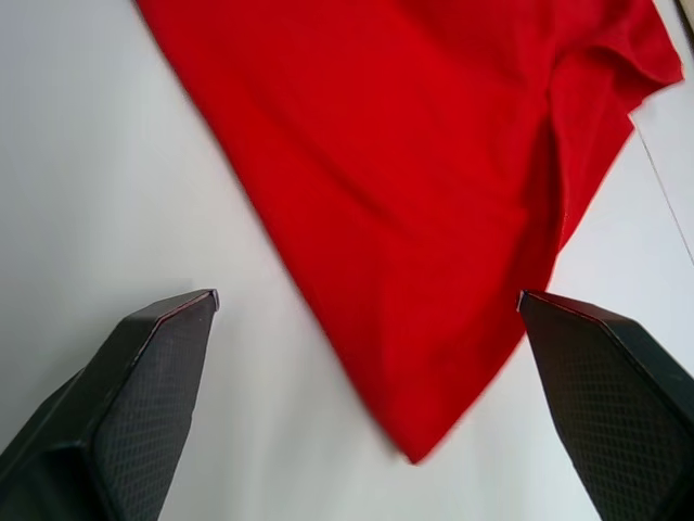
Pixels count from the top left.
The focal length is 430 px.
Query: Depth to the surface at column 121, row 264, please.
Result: 9.9 cm.
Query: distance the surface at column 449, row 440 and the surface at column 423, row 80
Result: 13.2 cm.
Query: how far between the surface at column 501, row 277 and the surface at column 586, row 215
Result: 10.0 cm.
